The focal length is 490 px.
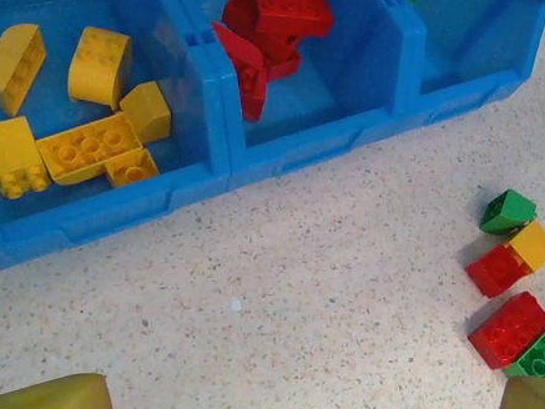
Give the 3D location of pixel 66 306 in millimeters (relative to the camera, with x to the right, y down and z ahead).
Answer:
(-136, 67, 324)

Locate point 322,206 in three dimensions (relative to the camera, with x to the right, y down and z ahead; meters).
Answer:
(0.041, 0.002, 0.398)

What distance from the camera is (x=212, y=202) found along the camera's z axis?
0.378 metres

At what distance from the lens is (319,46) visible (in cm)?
43.7

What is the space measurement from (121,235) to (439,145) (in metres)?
0.295

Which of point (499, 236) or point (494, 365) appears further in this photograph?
point (499, 236)

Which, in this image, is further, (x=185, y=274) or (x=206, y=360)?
(x=185, y=274)

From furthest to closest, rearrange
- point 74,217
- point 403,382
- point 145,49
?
1. point 145,49
2. point 403,382
3. point 74,217

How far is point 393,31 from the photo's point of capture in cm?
35.0

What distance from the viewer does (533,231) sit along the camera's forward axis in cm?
39.5

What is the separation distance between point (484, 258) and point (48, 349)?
1.072ft

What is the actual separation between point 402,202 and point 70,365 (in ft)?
0.930

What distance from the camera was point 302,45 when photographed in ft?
1.502

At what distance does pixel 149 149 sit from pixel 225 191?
0.247 feet

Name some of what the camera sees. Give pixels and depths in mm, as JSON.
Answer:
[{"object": "blue tray", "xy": [309, 150], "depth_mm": 363}]

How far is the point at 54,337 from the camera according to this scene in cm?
31.4

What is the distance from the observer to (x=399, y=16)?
34.8 cm

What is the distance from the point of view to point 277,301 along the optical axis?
356 mm
